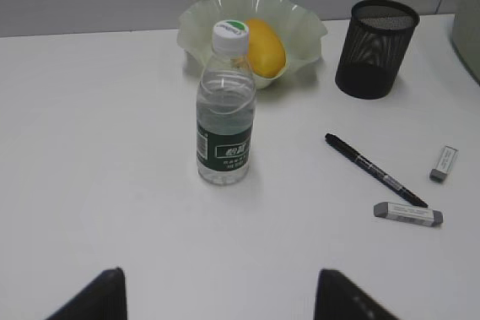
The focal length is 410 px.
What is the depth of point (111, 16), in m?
0.653
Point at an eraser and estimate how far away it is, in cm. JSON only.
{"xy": [411, 214], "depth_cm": 42.9}
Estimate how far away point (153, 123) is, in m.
0.529
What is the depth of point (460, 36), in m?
0.635
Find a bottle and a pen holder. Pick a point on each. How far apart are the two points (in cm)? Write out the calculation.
Bottle: at (225, 94), depth: about 37.8 cm
Pen holder: at (380, 40), depth: about 50.4 cm
Offset across the image: about 21.2 cm
Depth offset = 50.4 - 37.8 = 12.6 cm
Straight-line distance = sqrt(offset across the image^2 + depth offset^2) = sqrt(21.2^2 + 12.6^2) = 24.7 cm
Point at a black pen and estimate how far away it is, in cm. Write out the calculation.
Position in the image: (347, 151)
Opposite edges: (325, 135), (425, 207)
Size in the image = sqrt((425 - 325)^2 + (207 - 135)^2) = 123 px
True size: about 13.8 cm
Distance = focal length * true size / size in the image = 410 * 13.8 / 123 = 46.0 cm
